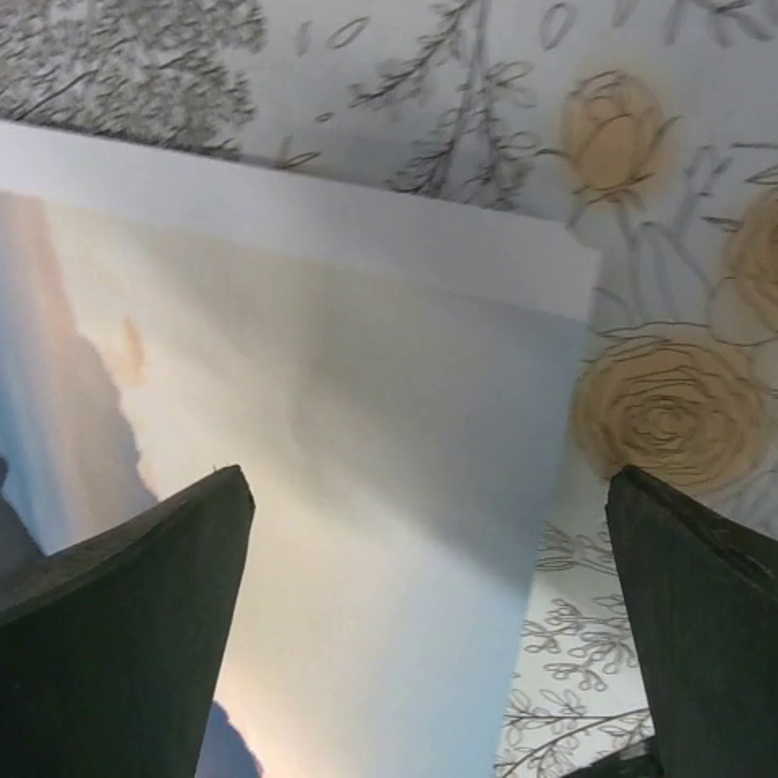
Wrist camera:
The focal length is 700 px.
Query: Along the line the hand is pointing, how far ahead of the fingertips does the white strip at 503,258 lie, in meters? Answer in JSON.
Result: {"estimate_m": 0.027}
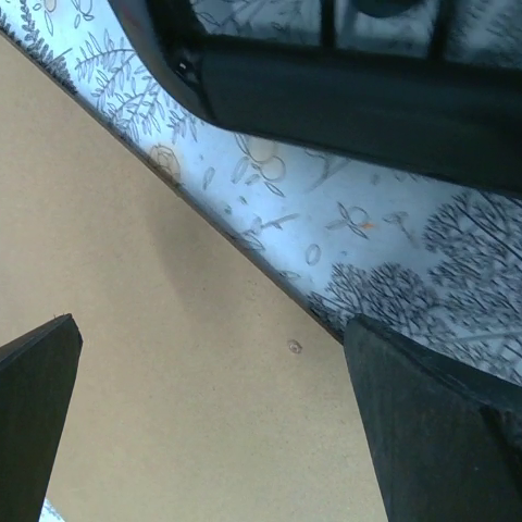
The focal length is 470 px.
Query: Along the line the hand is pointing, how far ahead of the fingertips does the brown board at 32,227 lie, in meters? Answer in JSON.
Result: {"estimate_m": 0.086}
